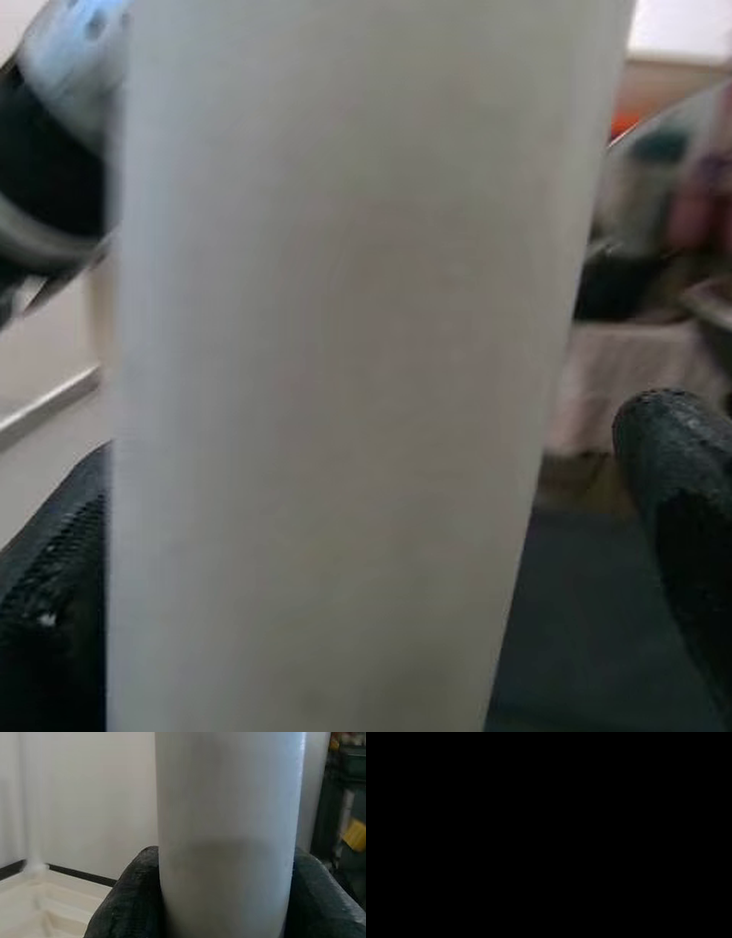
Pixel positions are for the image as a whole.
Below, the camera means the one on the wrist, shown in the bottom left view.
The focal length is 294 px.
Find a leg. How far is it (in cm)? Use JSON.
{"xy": [228, 830], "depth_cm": 5.8}
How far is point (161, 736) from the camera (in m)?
0.061
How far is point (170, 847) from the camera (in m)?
0.063
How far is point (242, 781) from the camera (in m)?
0.057
